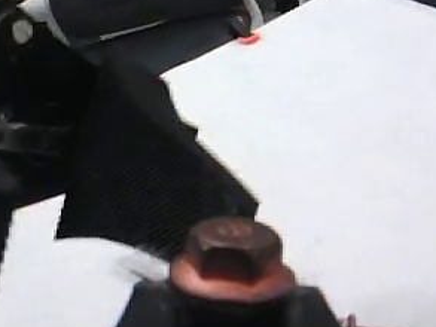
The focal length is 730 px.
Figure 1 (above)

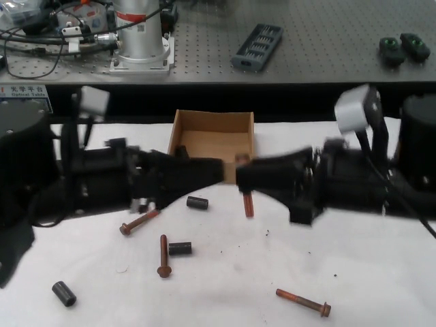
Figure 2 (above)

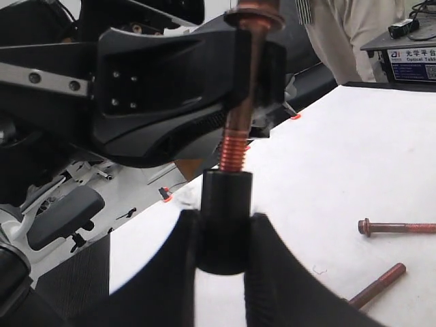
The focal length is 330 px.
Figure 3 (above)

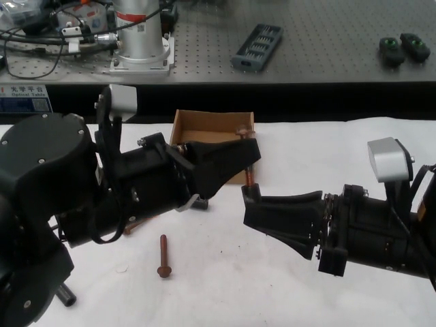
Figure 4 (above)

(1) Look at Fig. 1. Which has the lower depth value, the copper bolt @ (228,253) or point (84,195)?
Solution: The copper bolt @ (228,253) sits closer.
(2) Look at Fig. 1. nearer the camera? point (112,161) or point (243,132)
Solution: Point (112,161), I think.
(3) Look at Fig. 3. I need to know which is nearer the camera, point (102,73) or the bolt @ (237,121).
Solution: Closer: the bolt @ (237,121)
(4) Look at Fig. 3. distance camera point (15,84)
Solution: That's 13.0 cm.
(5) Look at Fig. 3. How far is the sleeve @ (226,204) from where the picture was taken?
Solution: Its depth is about 10.8 cm.
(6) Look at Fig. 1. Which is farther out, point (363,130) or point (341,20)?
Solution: It would be point (341,20).
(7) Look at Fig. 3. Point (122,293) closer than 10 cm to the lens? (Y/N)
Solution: Y.
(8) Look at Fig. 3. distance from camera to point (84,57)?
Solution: Roughly 15.1 cm.
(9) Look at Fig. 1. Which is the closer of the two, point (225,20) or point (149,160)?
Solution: The nearer one is point (149,160).
